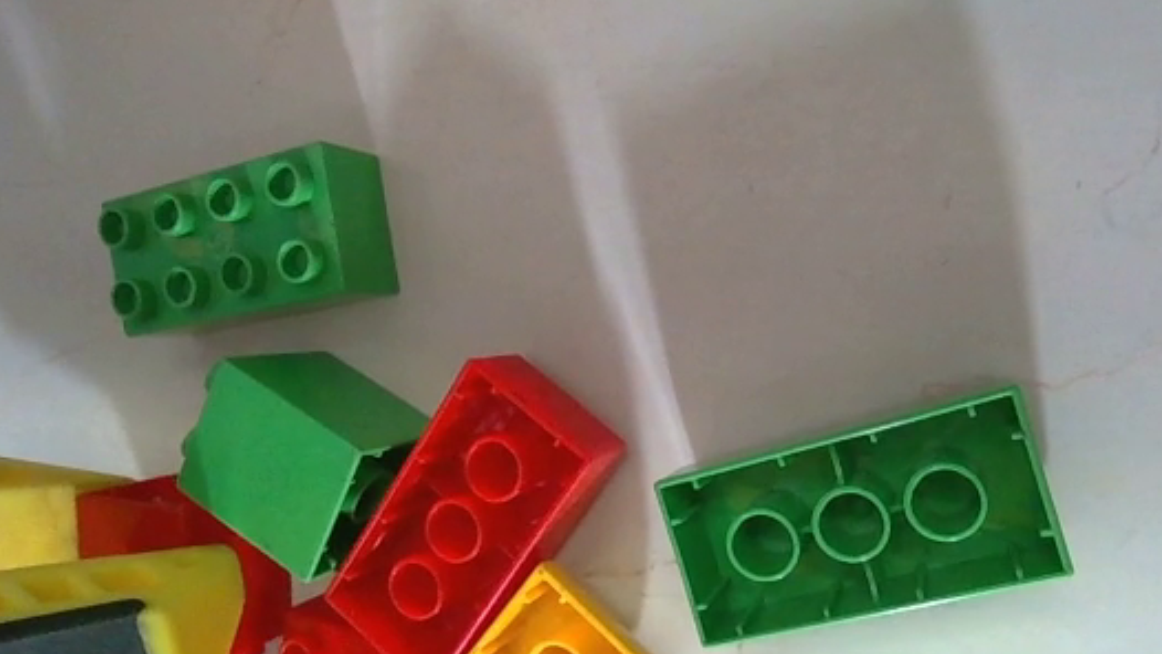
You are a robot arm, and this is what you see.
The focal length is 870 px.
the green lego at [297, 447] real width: 1.6in
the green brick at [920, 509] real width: 1.2in
